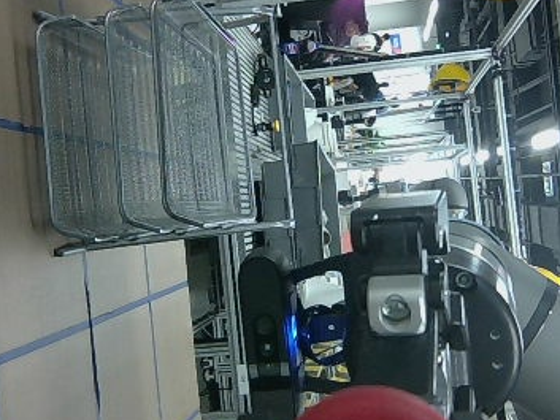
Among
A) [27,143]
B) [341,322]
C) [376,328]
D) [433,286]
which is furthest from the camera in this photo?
[27,143]

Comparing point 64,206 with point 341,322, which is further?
point 64,206

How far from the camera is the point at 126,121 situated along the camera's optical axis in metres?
0.886

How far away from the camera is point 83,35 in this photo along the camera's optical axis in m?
0.895

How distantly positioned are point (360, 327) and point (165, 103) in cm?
64.6

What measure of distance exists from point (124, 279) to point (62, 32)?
381 mm

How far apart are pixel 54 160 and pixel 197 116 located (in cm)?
18.8

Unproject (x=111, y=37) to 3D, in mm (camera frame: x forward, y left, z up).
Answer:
(870, 198, 204)

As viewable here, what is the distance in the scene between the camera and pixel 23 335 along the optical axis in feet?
2.596

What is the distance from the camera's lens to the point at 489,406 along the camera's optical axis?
291mm

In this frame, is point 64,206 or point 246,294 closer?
point 246,294

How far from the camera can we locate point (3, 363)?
2.462ft

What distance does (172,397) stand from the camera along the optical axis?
1.271 metres

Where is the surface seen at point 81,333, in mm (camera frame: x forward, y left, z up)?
(937, 249, -155)

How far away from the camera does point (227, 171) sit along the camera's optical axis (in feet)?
3.444

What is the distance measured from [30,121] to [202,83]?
0.763 feet

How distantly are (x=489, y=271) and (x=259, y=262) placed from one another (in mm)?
104

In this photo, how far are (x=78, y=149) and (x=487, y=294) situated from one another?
27.26 inches

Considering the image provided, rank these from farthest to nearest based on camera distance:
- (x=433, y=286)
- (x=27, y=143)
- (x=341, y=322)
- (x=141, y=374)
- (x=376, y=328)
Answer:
1. (x=141, y=374)
2. (x=27, y=143)
3. (x=341, y=322)
4. (x=433, y=286)
5. (x=376, y=328)

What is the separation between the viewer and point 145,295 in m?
1.187

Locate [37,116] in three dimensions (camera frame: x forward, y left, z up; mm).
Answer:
(869, 284, 110)

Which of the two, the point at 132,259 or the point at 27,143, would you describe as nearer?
the point at 27,143

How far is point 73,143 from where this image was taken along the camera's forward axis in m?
0.893
